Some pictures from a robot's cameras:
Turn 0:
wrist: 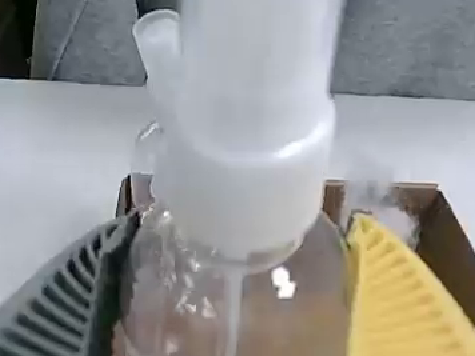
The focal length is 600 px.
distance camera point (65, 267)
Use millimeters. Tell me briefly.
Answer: Point (65, 267) sits about 107 millimetres away.
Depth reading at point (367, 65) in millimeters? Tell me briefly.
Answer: Roughly 429 millimetres from the viewpoint.
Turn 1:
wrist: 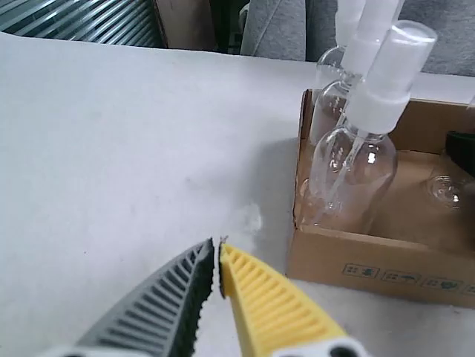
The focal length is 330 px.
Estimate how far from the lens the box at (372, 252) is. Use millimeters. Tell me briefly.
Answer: I'd estimate 173 millimetres.
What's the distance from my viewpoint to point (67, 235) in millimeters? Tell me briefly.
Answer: It's 229 millimetres away.
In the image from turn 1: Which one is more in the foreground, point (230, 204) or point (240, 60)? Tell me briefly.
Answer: The nearer one is point (230, 204).
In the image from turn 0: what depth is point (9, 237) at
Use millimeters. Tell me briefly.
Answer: 315 millimetres.
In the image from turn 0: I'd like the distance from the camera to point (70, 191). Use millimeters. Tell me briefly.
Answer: 348 millimetres, roughly.
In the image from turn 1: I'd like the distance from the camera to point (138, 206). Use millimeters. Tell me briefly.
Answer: About 247 millimetres.
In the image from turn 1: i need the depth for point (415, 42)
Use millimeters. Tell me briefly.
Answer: About 120 millimetres.
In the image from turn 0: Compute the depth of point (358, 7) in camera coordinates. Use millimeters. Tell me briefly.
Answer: Estimated at 395 millimetres.
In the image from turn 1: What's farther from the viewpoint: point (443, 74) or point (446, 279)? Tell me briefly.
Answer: My answer is point (443, 74).
